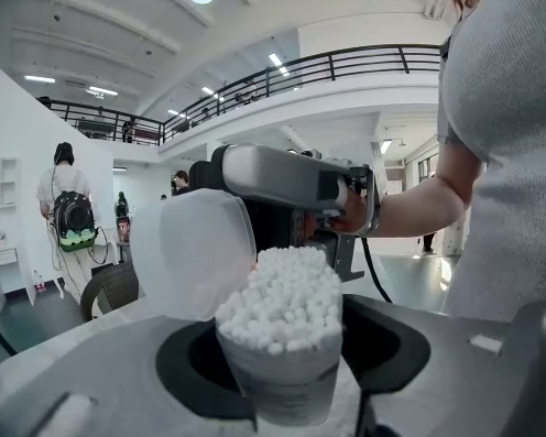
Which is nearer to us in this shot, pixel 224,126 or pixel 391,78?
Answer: Pixel 391,78
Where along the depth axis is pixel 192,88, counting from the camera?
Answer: Approx. 18.0 feet
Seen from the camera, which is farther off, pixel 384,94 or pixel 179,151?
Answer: Pixel 179,151
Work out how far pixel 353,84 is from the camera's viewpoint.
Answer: Approx. 6.4 feet
